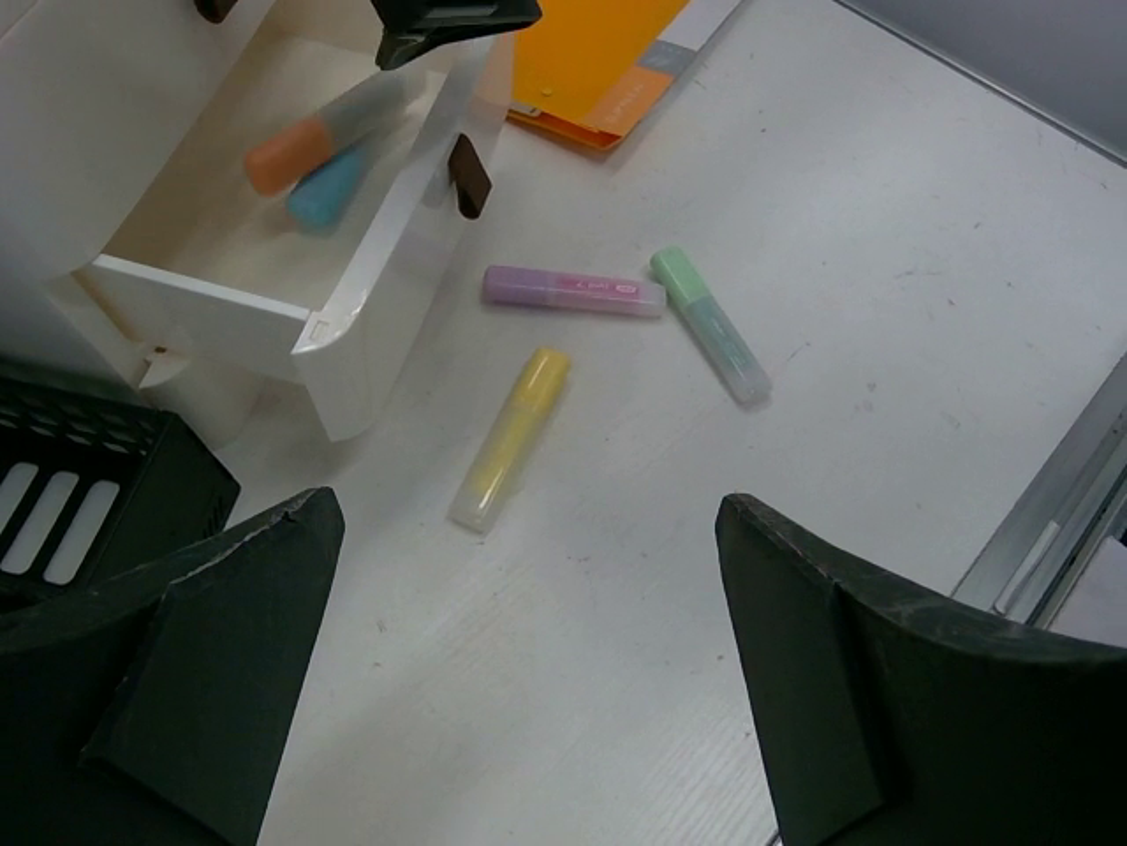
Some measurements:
Input: Now determine: the blue highlighter seen at (319, 201) or the drawer seen at (291, 321), which is farther from the camera?
Output: the blue highlighter
Input: longest dimension the blue highlighter seen at (319, 201)
Give it in m.
Output: 0.053 meters
Input: Hey, how wide's the blue highlighter seen at (319, 201) in m?
Output: 0.023 meters
